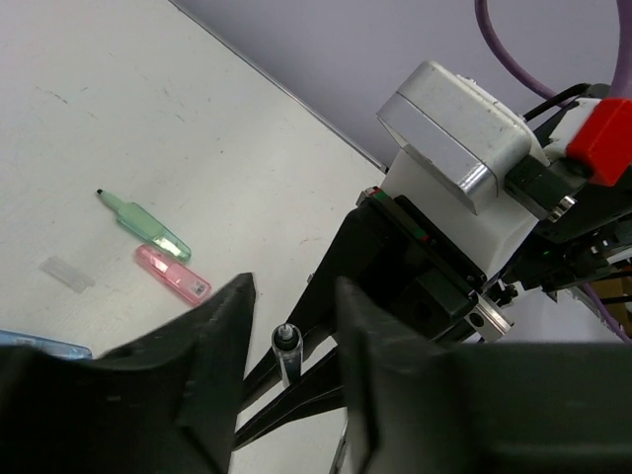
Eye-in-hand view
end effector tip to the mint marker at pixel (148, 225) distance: 30.3 cm
